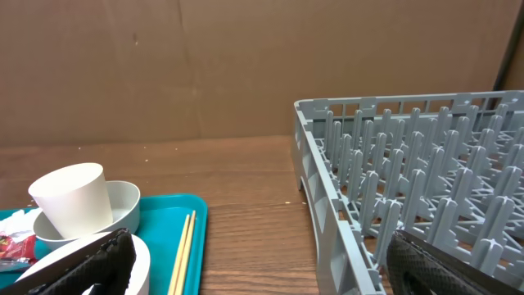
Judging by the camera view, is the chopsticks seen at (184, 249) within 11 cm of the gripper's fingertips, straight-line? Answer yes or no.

no

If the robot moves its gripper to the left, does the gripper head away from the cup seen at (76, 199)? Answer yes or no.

no

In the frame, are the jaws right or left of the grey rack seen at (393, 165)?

left

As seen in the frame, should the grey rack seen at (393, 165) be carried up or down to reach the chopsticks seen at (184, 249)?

down

